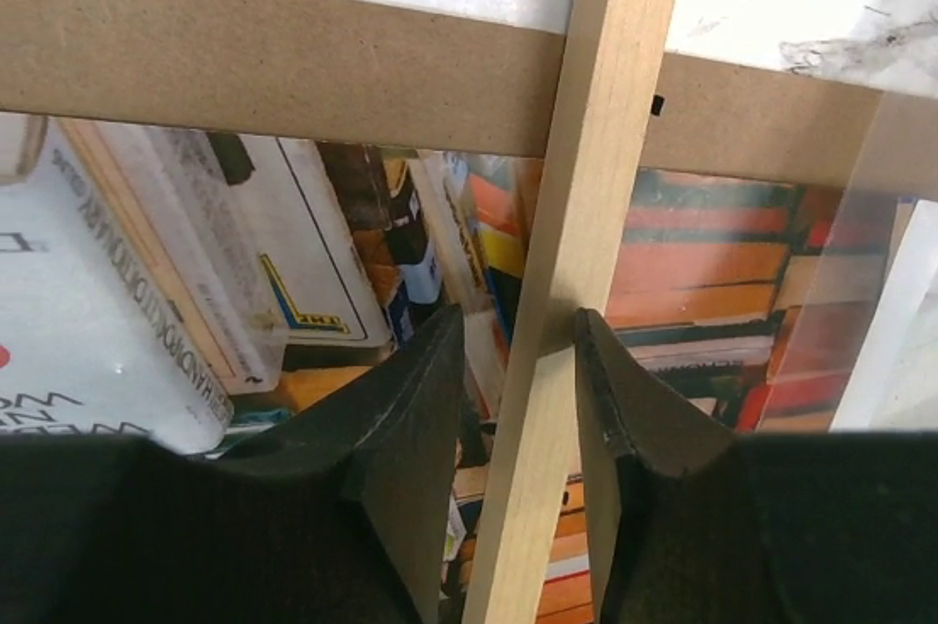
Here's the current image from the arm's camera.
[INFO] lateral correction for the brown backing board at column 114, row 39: left
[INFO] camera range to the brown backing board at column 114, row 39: 11.3 cm
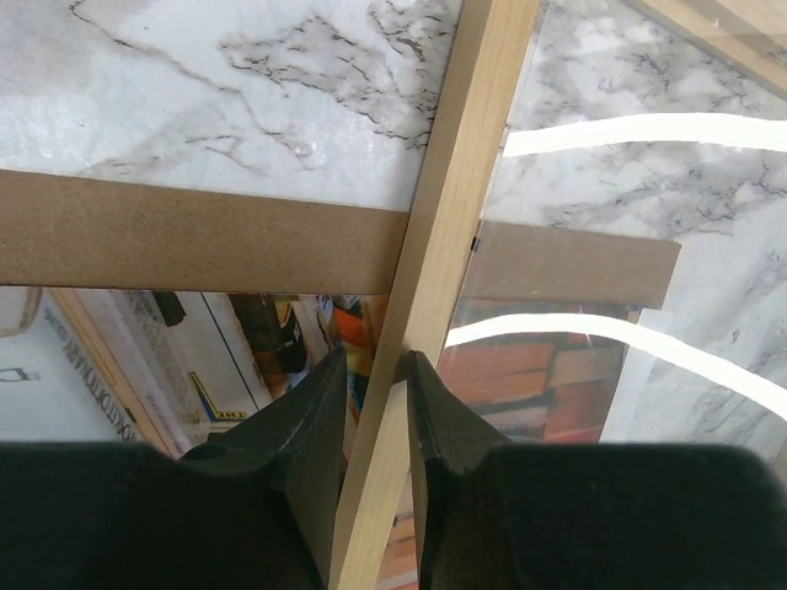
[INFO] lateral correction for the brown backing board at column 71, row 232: left
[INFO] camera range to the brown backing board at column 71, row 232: 11.7 cm
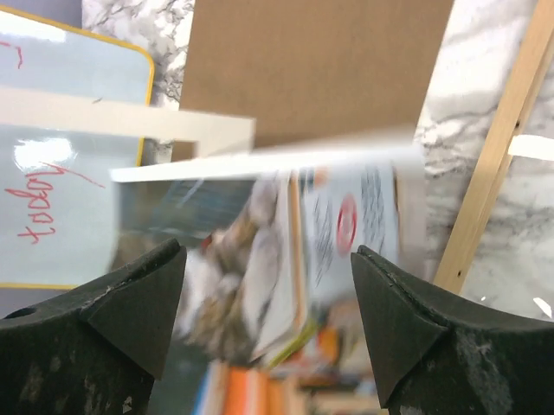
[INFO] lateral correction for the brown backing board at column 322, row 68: right
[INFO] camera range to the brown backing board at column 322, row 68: 33.8 cm
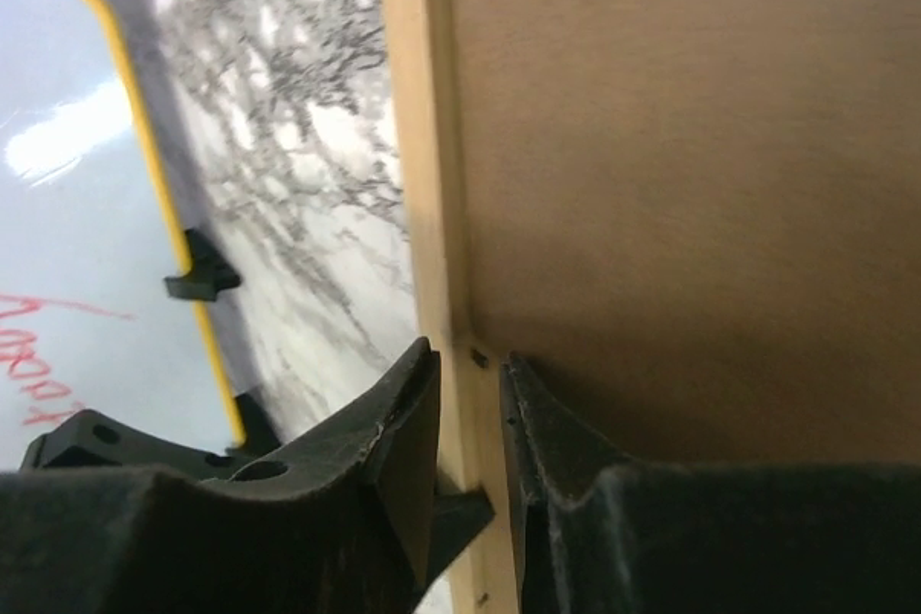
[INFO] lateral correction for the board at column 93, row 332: left
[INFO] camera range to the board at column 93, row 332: 37.0 cm
